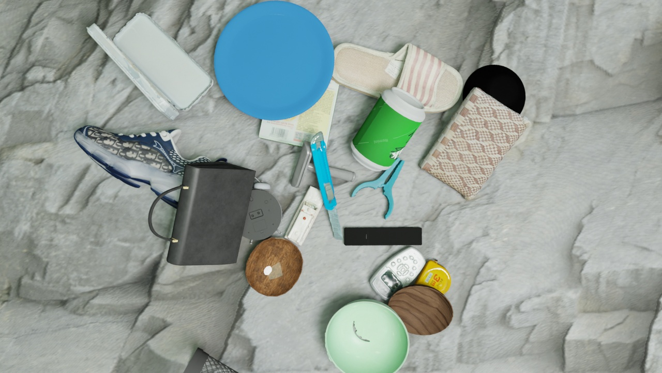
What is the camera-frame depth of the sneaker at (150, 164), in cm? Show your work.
Opposite edges: (88, 155), (210, 160)
True size across the view ~ 22.8 cm
Size in the image = sqrt((210 - 88)**2 + (160 - 155)**2) = 122 px
Focal length ~ 470 px
Distance from the camera = focal length * true size / size in the image = 470 * 22.8 / 122 = 87.8 cm
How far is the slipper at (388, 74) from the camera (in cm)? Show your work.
Opposite edges: (334, 53), (461, 90)
True size across the view ~ 25.1 cm
Size in the image = sqrt((461 - 334)**2 + (90 - 53)**2) = 132 px
Distance from the camera = focal length * true size / size in the image = 470 * 25.1 / 132 = 89.4 cm
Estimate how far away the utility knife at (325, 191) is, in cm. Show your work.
Opposite edges: (315, 133), (335, 238)
True size across the view ~ 19.7 cm
Size in the image = sqrt((335 - 315)**2 + (238 - 133)**2) = 107 px
Distance from the camera = focal length * true size / size in the image = 470 * 19.7 / 107 = 86.5 cm
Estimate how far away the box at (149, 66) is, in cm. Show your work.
Opposite edges: (91, 24), (177, 116)
True size across the view ~ 23.2 cm
Size in the image = sqrt((177 - 91)**2 + (116 - 24)**2) = 126 px
Distance from the camera = focal length * true size / size in the image = 470 * 23.2 / 126 = 86.5 cm
